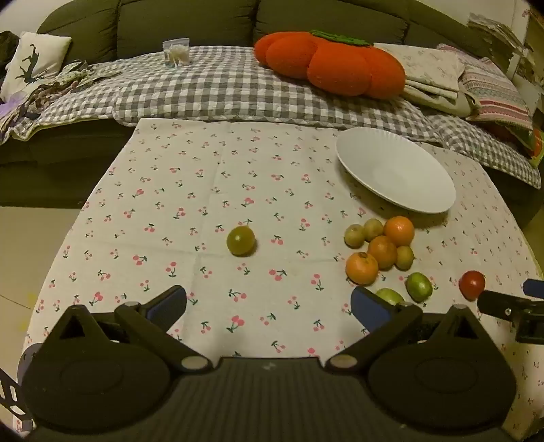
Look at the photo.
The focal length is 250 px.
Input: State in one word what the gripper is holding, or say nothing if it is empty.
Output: nothing
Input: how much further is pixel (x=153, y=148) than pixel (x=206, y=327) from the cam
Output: around 17.3 centimeters
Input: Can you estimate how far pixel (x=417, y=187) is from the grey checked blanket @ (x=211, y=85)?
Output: around 42.6 centimeters
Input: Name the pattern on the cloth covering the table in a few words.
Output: small red flowers
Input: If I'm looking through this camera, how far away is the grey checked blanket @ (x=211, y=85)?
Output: around 43.6 centimeters
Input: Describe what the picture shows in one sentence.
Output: A black gripper is in front of a table with a flower-patterned cloth, a white bowl and scattered fruits, with a dark sofa behind it holding a checked cover and an orange pumpkin-shaped cushion.
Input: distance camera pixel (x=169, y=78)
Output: around 44.2 centimeters
